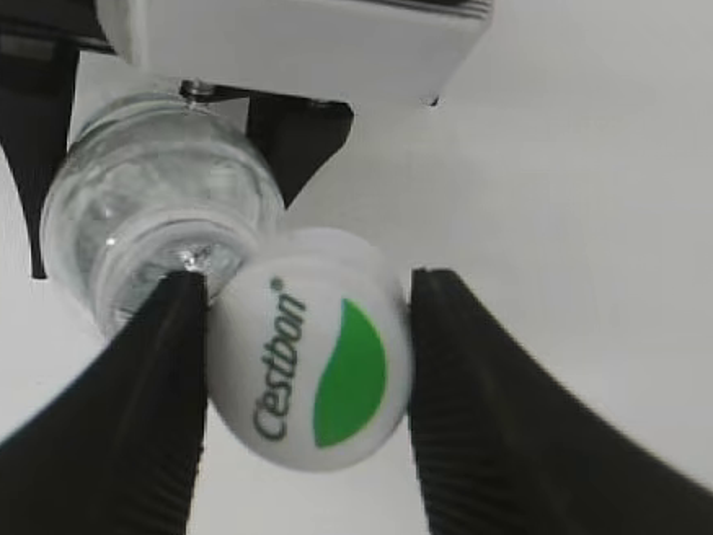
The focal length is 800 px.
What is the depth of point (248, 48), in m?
0.141
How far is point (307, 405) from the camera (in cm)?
10.8
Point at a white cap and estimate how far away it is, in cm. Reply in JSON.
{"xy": [312, 369], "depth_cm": 10.7}
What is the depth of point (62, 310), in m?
0.300
